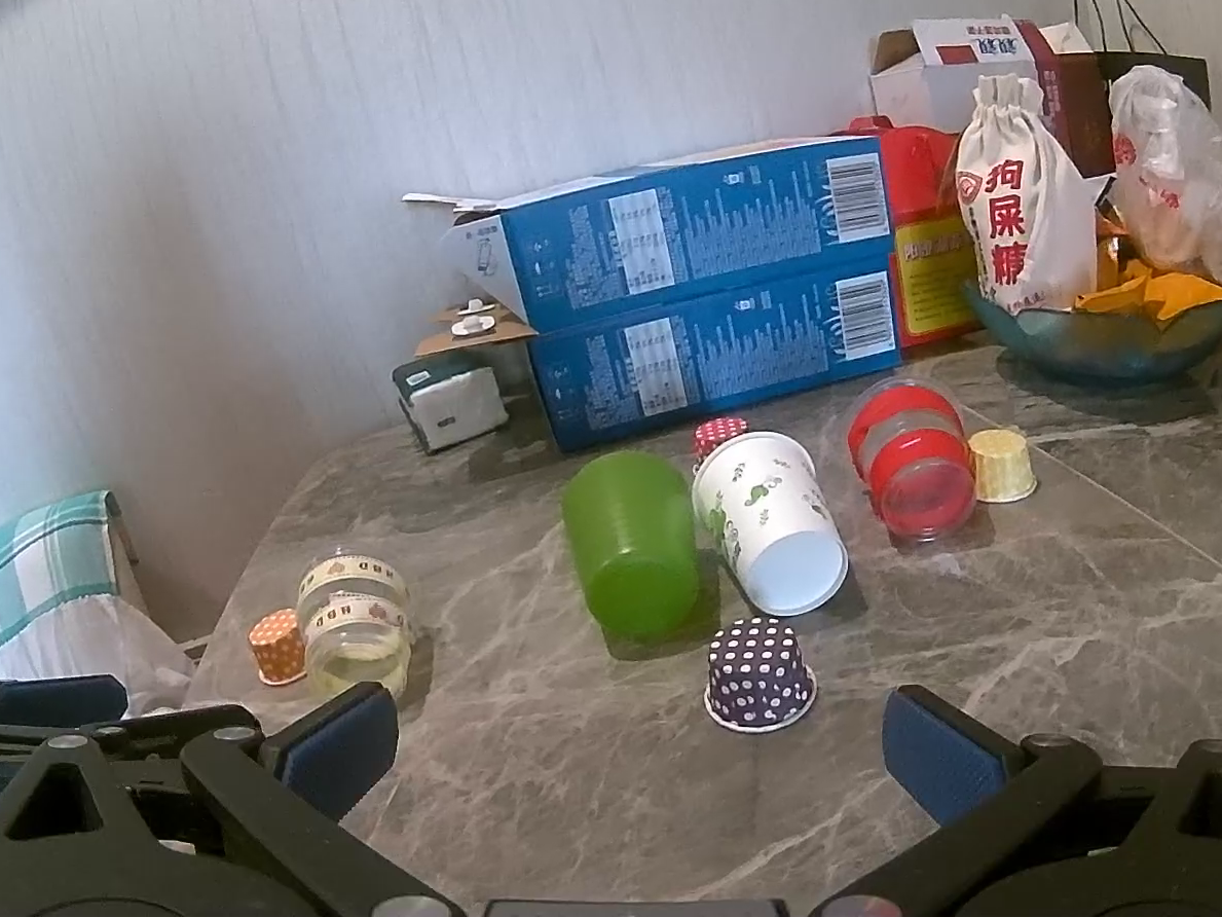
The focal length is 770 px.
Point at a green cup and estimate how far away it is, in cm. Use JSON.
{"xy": [630, 525], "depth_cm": 37.9}
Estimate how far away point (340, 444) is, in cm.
84.0
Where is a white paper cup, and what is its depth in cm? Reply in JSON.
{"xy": [762, 503], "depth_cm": 36.8}
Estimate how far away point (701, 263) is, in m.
0.577
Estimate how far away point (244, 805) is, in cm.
7.0
